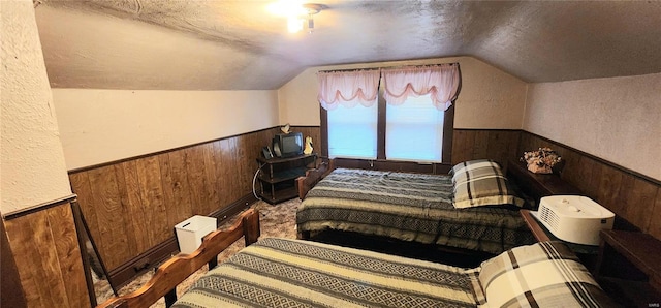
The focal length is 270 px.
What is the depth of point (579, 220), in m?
1.381
